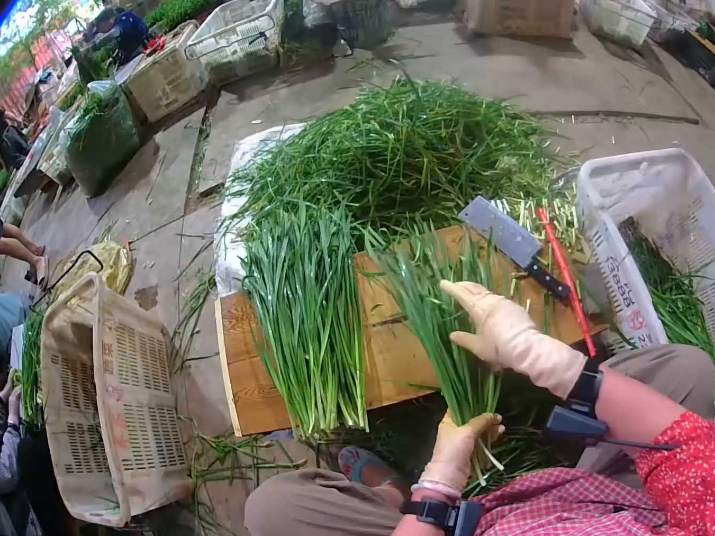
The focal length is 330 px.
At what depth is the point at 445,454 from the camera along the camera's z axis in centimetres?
38.2

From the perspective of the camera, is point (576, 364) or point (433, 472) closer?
point (576, 364)

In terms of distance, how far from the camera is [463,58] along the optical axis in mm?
1355

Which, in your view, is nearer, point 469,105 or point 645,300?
point 645,300

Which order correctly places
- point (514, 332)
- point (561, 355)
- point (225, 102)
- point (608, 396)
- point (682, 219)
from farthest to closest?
1. point (225, 102)
2. point (682, 219)
3. point (514, 332)
4. point (561, 355)
5. point (608, 396)

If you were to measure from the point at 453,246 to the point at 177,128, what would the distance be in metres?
1.773

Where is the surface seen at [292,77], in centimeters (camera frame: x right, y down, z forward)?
(-41.1, -105.1, 157.4)

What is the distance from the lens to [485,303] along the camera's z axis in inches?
15.59

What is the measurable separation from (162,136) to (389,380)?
6.205 feet

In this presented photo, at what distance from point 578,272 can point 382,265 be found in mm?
399

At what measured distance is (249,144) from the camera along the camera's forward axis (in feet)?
4.211

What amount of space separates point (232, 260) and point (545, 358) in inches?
36.87

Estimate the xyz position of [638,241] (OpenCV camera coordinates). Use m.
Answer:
(0.910, -0.105, 0.772)

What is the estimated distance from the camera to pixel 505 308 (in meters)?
0.385

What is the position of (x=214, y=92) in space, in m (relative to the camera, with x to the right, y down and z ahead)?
(-0.930, -1.059, 1.653)

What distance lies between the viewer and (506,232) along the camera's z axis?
60.7 centimetres

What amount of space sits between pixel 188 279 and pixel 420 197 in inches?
34.24

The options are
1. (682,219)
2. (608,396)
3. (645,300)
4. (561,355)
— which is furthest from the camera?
(682,219)

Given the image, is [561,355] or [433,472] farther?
[433,472]

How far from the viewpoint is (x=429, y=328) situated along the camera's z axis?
1.609ft

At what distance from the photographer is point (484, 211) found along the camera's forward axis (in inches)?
25.15

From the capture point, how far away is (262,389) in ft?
1.986

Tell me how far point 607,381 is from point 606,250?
0.385 metres
